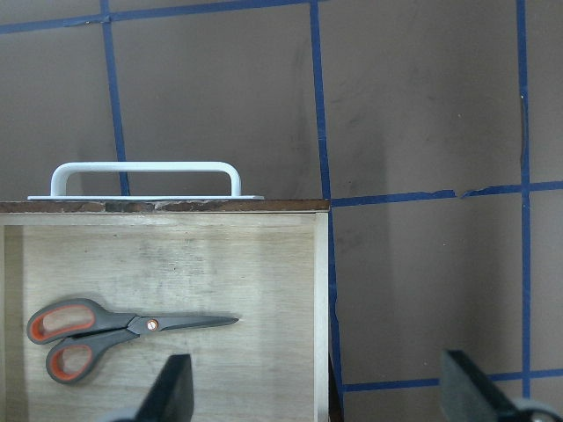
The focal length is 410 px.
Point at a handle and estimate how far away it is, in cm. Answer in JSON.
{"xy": [65, 318], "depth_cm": 38.5}
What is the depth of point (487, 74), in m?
0.48
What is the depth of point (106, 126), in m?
0.49
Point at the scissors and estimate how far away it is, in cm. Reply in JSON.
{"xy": [91, 329], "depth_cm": 38.1}
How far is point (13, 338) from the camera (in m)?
0.39
